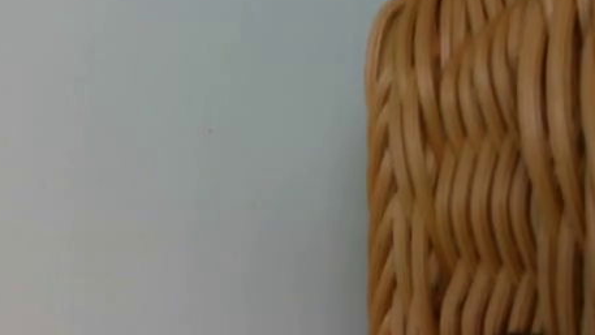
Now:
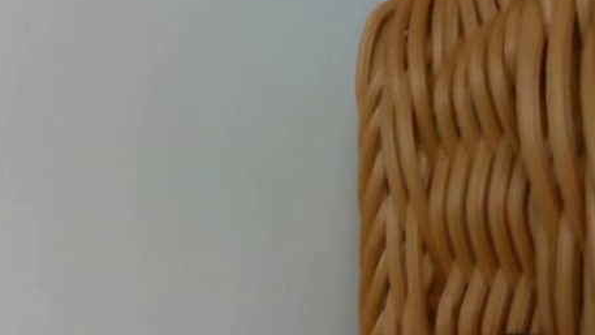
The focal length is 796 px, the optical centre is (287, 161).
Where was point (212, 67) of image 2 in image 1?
out of view
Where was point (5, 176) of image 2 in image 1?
out of view
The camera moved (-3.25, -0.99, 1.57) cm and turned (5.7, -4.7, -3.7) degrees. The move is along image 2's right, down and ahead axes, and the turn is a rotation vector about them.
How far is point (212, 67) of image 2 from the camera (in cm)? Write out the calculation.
In image 1: out of view, so can't triangulate
Estimated depth ≈ 21.7 cm
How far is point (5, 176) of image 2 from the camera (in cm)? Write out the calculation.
In image 1: out of view, so can't triangulate
Estimated depth ≈ 18.0 cm
